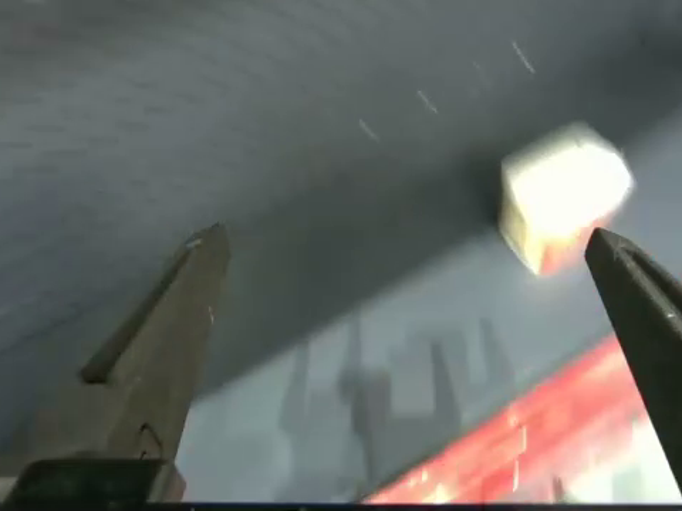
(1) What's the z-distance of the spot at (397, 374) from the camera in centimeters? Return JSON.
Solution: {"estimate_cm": 38.5}
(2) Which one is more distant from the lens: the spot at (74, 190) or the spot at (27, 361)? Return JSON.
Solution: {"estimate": "spot at (27, 361)"}
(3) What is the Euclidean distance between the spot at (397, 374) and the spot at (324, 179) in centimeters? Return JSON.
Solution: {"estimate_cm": 22.6}
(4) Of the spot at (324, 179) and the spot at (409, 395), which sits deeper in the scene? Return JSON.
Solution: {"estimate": "spot at (324, 179)"}
